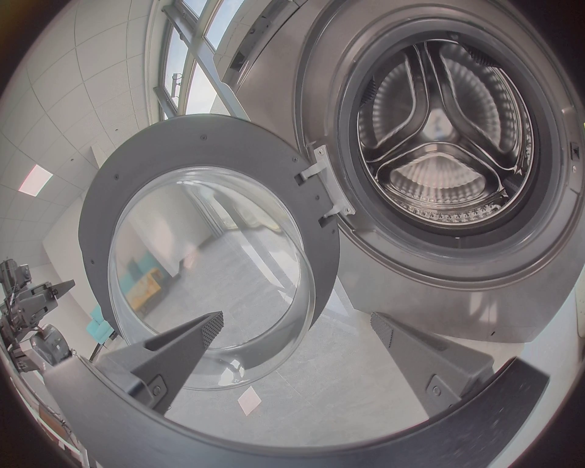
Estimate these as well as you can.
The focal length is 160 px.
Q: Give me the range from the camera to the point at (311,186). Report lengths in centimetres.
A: 22.8cm
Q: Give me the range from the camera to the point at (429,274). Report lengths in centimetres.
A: 22.1cm
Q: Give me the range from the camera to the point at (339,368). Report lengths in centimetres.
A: 37.0cm
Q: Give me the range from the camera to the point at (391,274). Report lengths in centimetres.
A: 27.6cm
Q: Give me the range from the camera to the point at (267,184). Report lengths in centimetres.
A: 20.2cm
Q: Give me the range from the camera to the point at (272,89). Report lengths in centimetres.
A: 19.0cm
